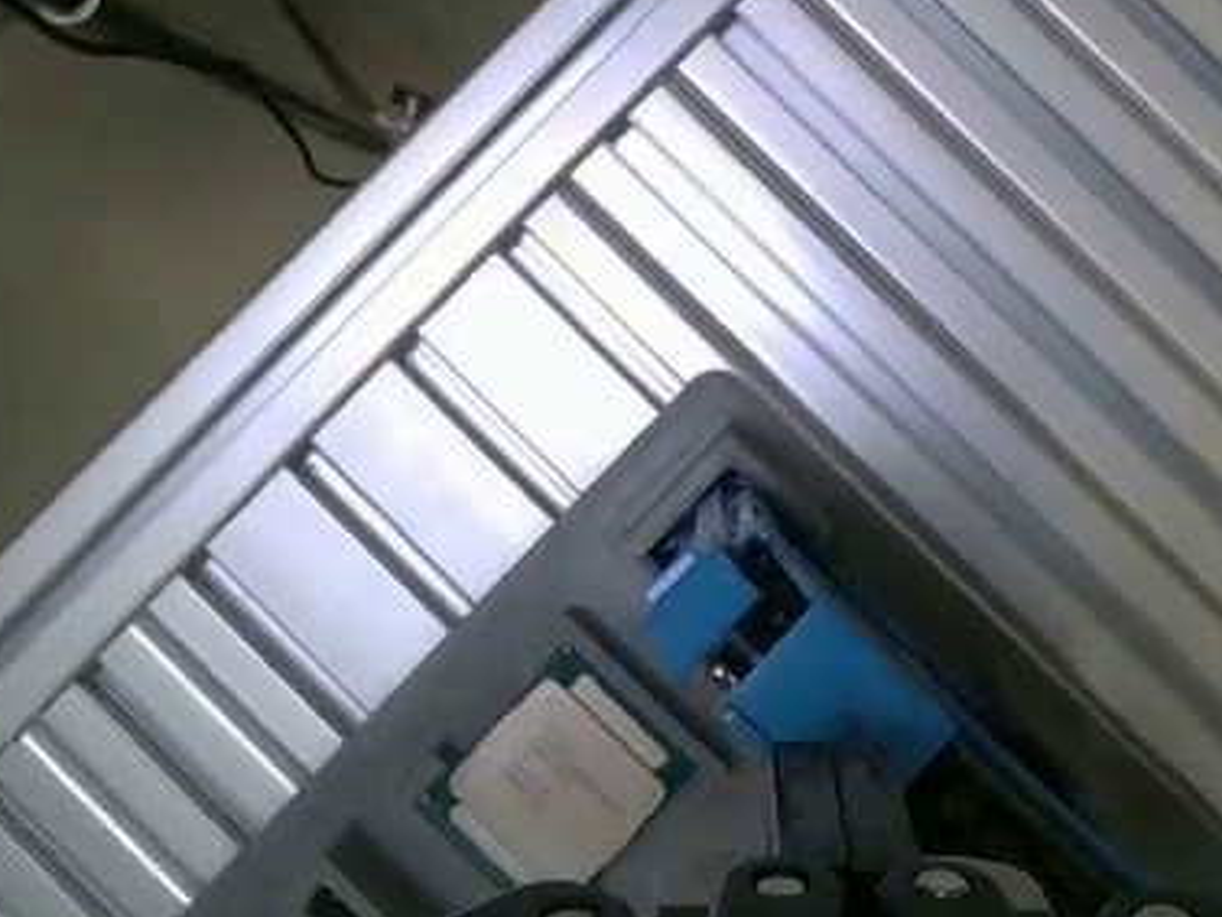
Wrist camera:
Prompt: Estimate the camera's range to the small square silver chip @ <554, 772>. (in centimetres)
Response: 30.8

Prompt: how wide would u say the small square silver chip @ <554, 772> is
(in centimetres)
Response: 4.8

